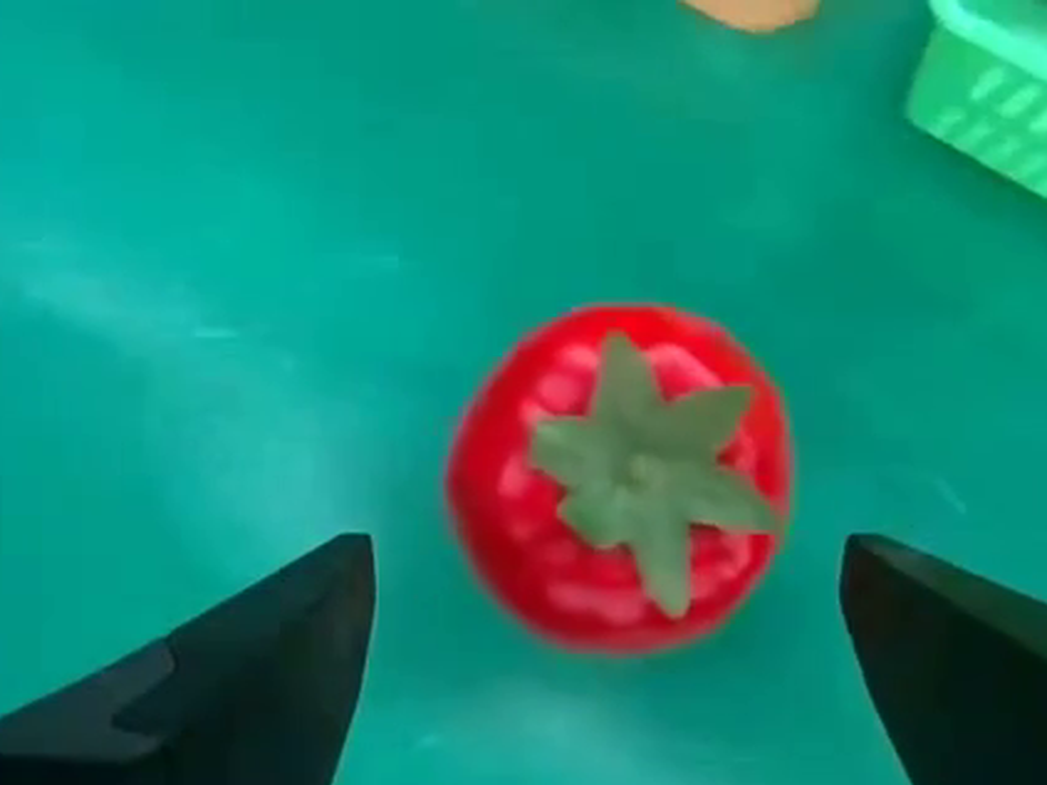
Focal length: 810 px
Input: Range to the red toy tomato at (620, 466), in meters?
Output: 0.138 m, roughly.
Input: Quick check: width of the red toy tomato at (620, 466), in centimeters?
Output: I'd put it at 6.0 cm.
